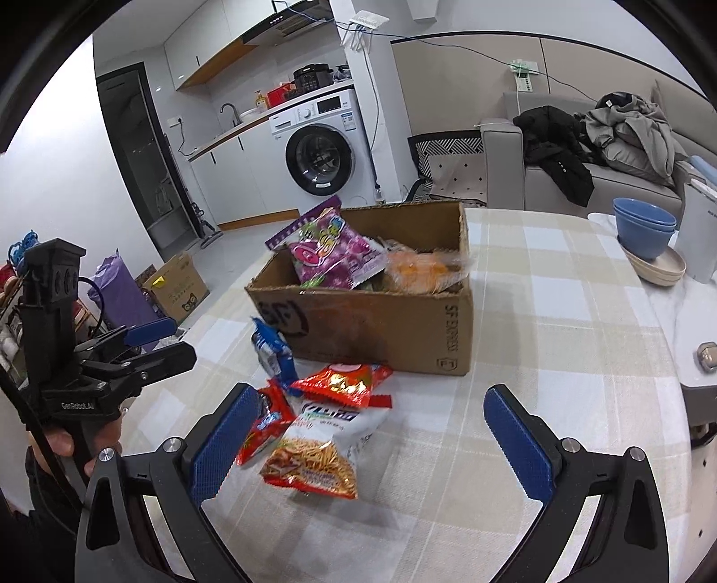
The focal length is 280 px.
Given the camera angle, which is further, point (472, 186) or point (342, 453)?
point (472, 186)

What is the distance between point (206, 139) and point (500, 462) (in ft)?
12.067

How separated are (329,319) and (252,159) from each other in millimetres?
2462

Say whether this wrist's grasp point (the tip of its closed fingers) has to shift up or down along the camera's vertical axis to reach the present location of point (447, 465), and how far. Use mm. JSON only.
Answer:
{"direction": "down", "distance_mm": 89}

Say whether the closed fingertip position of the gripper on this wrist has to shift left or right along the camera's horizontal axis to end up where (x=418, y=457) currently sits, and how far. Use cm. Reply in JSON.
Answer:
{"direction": "right", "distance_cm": 3.9}

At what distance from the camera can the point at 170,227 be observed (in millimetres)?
2813

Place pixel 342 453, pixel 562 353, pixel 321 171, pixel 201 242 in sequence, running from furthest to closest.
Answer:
pixel 201 242 > pixel 321 171 > pixel 562 353 > pixel 342 453

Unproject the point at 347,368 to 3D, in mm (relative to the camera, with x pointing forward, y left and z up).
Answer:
(233, 20, -50)

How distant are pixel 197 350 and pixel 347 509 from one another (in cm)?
34.5

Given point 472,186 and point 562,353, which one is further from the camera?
point 472,186

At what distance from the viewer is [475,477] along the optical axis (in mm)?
178

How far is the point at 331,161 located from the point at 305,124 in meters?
0.352

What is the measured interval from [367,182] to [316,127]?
55.1 cm

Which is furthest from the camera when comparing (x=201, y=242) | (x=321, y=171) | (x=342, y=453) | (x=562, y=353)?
(x=201, y=242)

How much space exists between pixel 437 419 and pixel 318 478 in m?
0.116

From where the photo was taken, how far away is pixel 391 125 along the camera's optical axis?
1.628 meters

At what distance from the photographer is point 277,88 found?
1.760 m

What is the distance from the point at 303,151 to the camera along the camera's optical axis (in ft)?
5.884

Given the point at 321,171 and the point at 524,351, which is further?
the point at 321,171

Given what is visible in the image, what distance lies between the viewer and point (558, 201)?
114.4 cm

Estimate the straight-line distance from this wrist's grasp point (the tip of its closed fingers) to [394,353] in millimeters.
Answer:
125

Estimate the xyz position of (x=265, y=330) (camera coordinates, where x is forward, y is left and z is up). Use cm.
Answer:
(26.5, 10.6, -2.0)

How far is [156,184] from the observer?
2433 millimetres

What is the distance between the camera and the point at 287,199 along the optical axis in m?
2.202

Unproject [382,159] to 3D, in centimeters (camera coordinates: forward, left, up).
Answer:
(169.3, -7.7, 105.0)

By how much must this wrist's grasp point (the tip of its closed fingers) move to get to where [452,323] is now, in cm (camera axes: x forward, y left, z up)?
(7.5, -6.1, 2.7)

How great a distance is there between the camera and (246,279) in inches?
20.17
